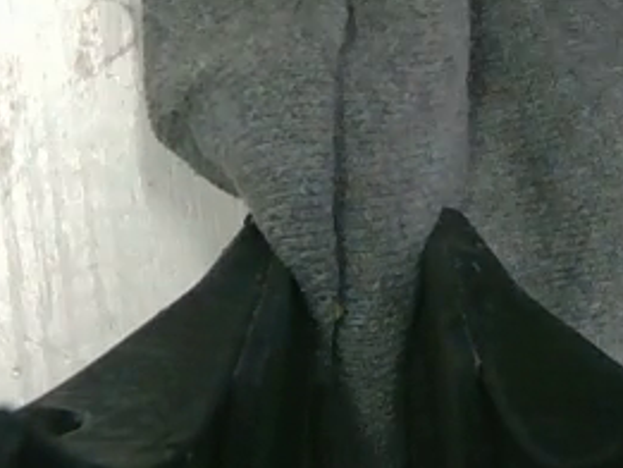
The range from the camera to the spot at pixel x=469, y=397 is 0.082 metres.
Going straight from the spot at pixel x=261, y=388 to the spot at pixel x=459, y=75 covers 0.059 metres.
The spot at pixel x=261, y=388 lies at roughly 0.085 metres from the camera.
